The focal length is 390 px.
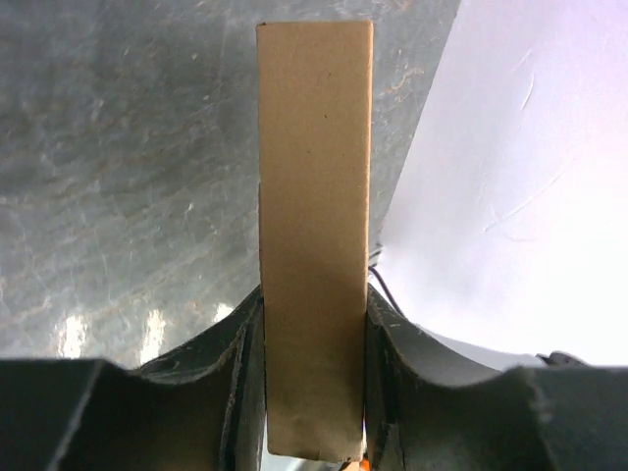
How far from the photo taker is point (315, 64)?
0.324 ft

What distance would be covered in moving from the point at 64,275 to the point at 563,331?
782 mm

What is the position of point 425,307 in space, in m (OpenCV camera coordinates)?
(0.221, 0.149, 0.807)

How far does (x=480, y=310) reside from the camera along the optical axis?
760 mm

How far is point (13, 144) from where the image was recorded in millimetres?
158

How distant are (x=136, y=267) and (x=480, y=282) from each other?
0.671 m

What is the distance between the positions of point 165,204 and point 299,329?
16.9cm

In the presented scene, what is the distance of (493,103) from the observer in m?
0.701

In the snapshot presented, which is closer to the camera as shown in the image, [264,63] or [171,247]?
[264,63]

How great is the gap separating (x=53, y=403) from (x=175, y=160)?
226 millimetres

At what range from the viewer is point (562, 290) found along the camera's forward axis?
2.271ft

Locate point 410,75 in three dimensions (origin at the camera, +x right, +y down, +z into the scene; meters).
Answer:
(0.138, -0.247, 0.585)

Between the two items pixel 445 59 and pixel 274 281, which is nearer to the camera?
pixel 274 281

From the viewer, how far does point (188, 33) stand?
212 mm

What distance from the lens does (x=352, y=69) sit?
0.325ft

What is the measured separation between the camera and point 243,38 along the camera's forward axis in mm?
251
